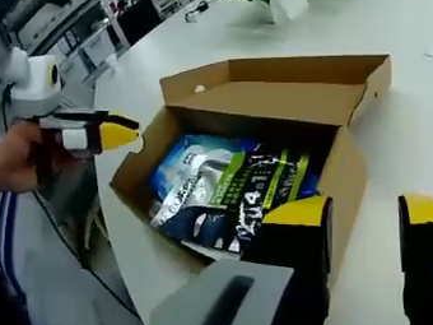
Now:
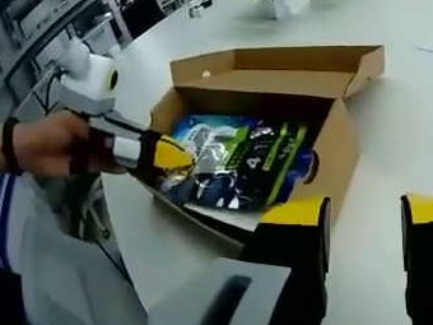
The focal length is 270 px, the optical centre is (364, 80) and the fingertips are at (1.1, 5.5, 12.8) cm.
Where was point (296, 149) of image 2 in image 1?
[298, 184]
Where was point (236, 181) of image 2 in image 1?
[234, 219]
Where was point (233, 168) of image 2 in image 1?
[231, 203]
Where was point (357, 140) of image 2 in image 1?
[364, 166]
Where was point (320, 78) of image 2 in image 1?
[322, 91]
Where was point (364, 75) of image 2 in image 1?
[371, 93]
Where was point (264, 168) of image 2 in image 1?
[264, 206]
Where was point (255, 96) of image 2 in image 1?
[252, 119]
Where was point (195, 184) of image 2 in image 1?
[191, 218]
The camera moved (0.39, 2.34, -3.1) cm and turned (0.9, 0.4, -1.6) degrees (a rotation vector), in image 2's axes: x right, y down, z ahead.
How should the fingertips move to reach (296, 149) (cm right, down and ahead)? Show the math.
Same point in image 1: (298, 184)
Lens distortion: too large to triangulate
Depth ≈ 24.5 cm
Right of the camera ≈ -6.5 cm
Down from the camera ≈ 6.6 cm
Offset = (right, down, depth) − fingertips = (-6.5, 6.6, 24.5) − (1.1, 5.5, 12.8) = (-7.6, 1.1, 11.7) cm
Between the fingers? no
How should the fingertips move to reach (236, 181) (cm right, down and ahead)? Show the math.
Same point in image 1: (234, 219)
Lens distortion: too large to triangulate
Depth ≈ 21.1 cm
Right of the camera ≈ -11.5 cm
Down from the camera ≈ 9.1 cm
Offset = (right, down, depth) − fingertips = (-11.5, 9.1, 21.1) − (1.1, 5.5, 12.8) = (-12.6, 3.6, 8.3) cm
Between the fingers? no
